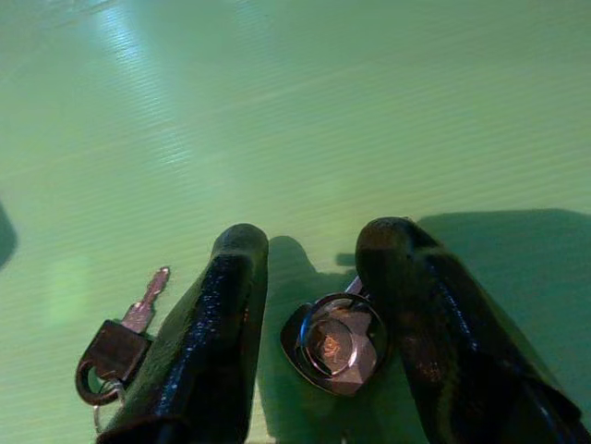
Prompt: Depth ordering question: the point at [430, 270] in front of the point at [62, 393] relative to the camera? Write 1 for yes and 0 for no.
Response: 1

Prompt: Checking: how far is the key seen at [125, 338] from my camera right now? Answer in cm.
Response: 10.8 centimetres.

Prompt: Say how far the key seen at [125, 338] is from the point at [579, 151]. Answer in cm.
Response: 15.0 centimetres.

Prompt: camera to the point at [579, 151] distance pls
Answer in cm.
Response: 11.5 centimetres.

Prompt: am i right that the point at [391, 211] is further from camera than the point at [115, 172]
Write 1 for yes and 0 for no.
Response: 0

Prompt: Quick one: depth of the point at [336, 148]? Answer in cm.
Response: 13.2 centimetres.

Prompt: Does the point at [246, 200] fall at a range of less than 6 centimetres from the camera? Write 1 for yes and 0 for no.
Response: 0

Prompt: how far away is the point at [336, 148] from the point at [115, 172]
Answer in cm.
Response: 8.8 centimetres.

